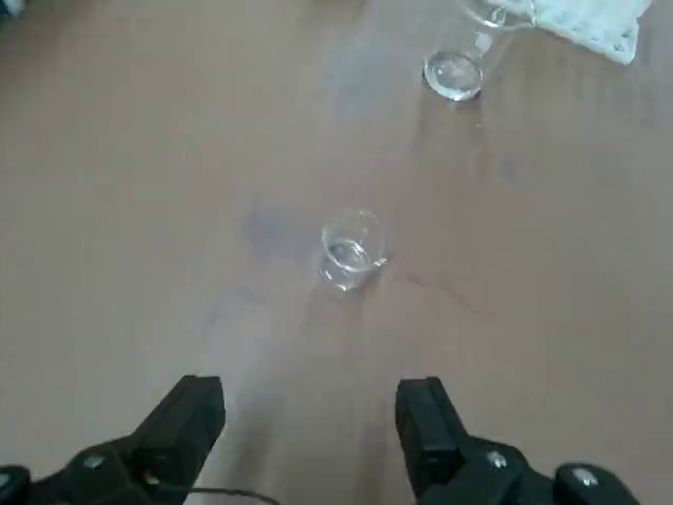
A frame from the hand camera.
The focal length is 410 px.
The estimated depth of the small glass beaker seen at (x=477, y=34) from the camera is 492 millimeters.
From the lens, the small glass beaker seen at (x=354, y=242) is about 364 millimeters away.
